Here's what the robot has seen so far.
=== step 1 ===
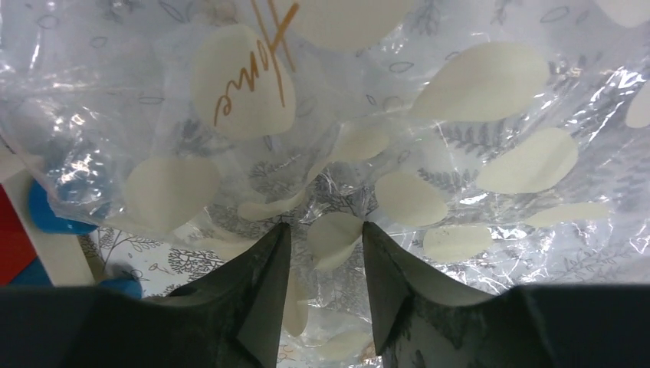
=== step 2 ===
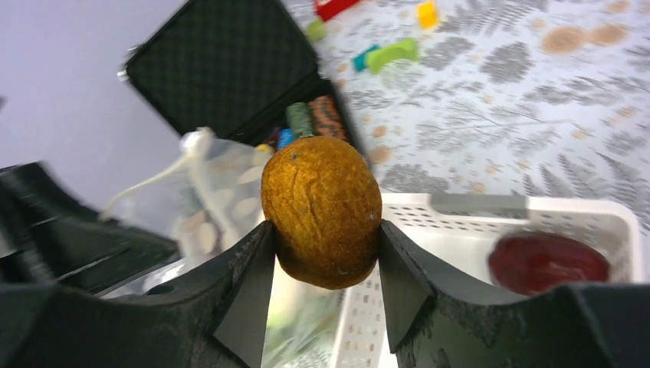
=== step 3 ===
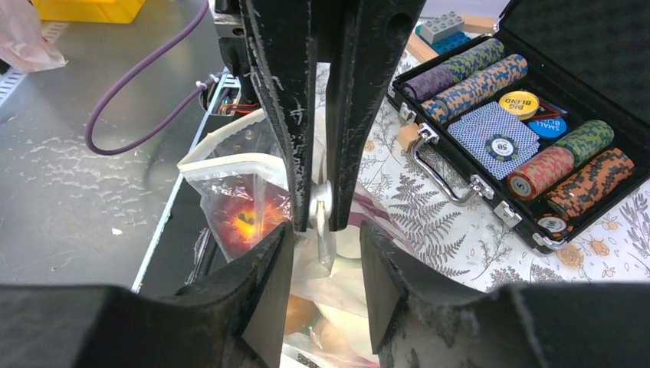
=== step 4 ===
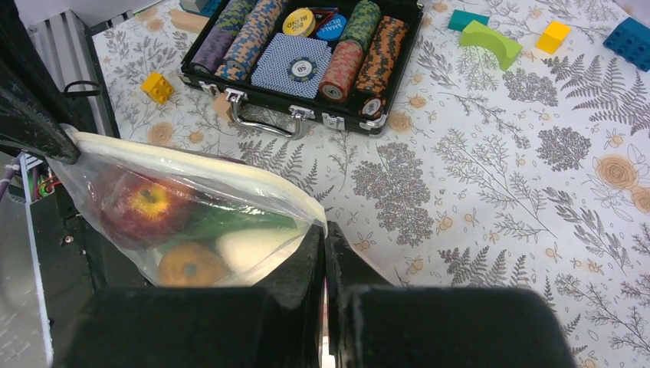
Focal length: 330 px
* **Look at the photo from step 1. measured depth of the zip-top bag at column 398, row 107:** 12.4 centimetres
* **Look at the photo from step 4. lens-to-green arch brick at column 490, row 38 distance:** 43.7 centimetres
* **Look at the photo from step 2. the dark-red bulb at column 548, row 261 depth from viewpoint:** 24.6 centimetres
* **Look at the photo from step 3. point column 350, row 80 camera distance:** 10.3 centimetres
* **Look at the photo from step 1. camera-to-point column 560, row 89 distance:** 12.1 centimetres
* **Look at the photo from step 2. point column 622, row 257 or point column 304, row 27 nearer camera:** Point column 622, row 257
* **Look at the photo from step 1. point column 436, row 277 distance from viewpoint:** 8.2 centimetres
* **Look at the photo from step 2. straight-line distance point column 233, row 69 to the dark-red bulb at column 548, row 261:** 51.7 centimetres
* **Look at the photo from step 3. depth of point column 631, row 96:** 42.2 centimetres
